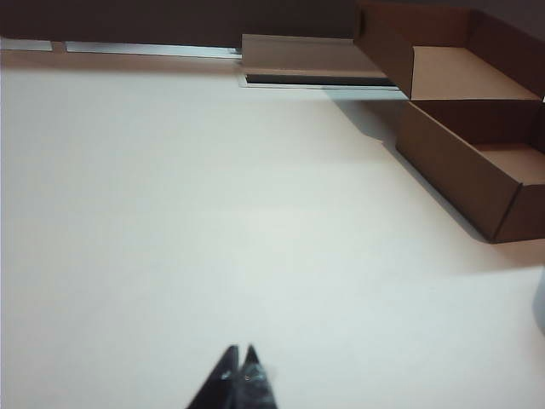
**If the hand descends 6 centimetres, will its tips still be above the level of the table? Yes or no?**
yes

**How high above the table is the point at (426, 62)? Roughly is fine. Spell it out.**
seven centimetres

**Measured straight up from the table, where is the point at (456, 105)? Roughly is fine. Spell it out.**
six centimetres

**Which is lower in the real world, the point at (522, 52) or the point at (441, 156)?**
the point at (441, 156)

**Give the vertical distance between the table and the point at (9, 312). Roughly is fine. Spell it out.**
zero centimetres

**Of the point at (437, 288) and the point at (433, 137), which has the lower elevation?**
the point at (437, 288)

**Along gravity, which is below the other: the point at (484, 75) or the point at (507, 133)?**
the point at (507, 133)

